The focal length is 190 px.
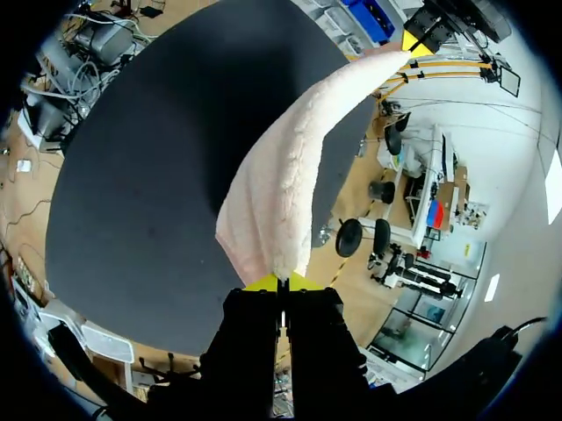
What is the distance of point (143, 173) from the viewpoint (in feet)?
0.89

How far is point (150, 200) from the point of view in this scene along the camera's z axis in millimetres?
289

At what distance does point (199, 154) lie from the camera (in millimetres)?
330

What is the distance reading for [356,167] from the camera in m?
1.73

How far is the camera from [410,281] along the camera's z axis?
205.1cm

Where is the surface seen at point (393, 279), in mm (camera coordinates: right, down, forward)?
(1580, 1025, 2225)

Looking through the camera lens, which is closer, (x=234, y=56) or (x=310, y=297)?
(x=310, y=297)

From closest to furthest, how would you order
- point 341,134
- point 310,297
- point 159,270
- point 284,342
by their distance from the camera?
1. point 310,297
2. point 159,270
3. point 341,134
4. point 284,342

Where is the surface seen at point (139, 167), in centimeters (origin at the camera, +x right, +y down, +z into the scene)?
(-27.9, -7.9, 26.5)

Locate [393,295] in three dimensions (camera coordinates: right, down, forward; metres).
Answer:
(2.360, 1.876, 3.212)

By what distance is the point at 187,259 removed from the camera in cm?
34.6

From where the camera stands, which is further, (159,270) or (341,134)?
(341,134)

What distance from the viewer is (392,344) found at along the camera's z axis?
2850 mm

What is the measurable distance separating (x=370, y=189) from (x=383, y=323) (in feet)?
11.71

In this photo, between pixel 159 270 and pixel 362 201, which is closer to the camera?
pixel 159 270

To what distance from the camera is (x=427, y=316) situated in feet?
8.67

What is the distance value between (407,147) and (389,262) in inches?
62.49

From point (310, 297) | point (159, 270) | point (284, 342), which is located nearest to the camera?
point (310, 297)

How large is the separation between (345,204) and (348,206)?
50 mm

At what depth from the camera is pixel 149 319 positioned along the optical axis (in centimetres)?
29.8

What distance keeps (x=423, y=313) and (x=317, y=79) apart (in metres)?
4.63

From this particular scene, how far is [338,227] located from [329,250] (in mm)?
252

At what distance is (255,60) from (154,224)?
0.44 metres
